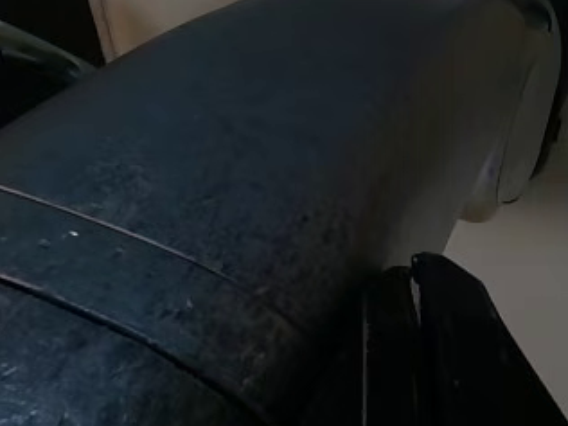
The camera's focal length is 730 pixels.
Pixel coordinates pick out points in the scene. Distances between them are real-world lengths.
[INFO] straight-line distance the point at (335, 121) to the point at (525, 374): 5.1 centimeters
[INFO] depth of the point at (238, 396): 7.9 centimeters
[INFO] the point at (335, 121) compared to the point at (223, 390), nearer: the point at (223, 390)
